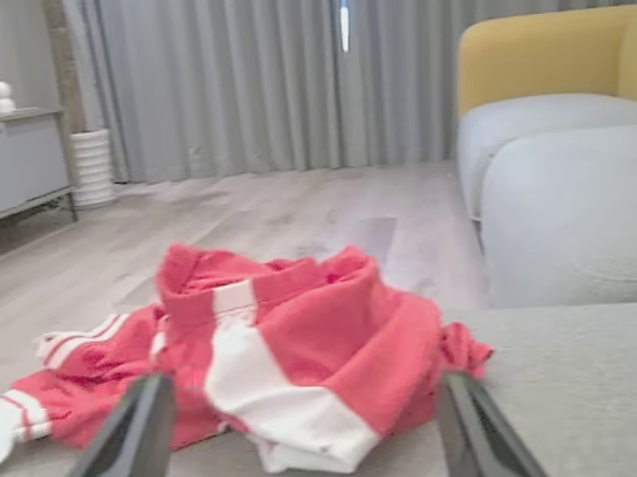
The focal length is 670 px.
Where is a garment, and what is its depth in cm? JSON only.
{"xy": [304, 352], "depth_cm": 31.5}
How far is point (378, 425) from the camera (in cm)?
29.3
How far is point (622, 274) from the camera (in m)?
0.68
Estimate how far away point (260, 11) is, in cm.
362.6
